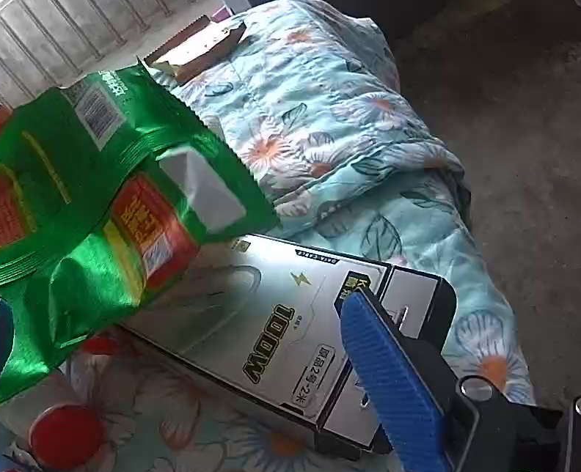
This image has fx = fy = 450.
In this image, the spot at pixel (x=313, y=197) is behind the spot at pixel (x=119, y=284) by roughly 7.2 centimetres.
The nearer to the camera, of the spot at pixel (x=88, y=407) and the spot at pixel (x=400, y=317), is the spot at pixel (x=400, y=317).
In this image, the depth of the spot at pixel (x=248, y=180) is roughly 20.7 centimetres.
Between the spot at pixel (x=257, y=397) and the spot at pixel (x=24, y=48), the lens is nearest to the spot at pixel (x=257, y=397).
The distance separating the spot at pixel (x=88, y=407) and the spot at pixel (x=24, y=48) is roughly 236.7 centimetres.
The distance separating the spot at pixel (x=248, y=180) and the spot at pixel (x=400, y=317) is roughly 9.3 centimetres.
